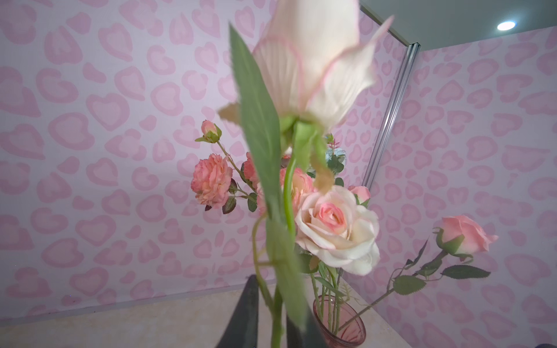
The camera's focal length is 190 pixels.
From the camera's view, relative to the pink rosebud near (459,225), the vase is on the left.
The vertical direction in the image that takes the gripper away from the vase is up.
